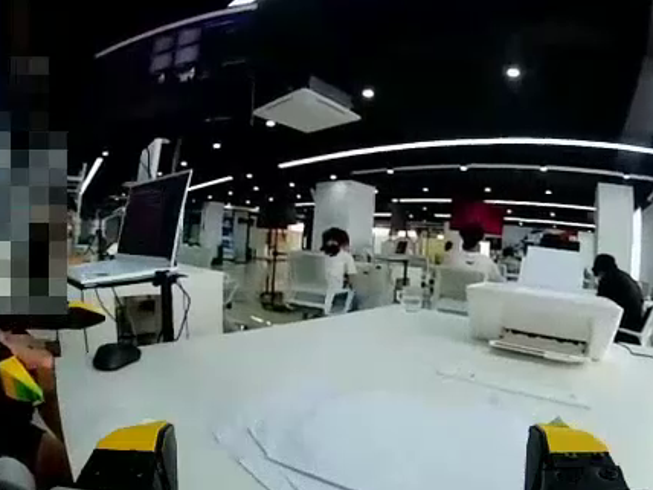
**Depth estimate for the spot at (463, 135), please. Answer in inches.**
160.3 inches

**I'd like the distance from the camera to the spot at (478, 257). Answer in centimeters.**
253.1 centimeters

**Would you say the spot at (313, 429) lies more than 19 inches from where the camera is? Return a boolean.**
false

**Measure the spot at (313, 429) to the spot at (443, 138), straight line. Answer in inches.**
177.7 inches

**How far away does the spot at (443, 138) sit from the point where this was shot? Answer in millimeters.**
4155 millimeters

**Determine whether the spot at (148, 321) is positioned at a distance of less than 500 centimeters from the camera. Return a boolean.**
true

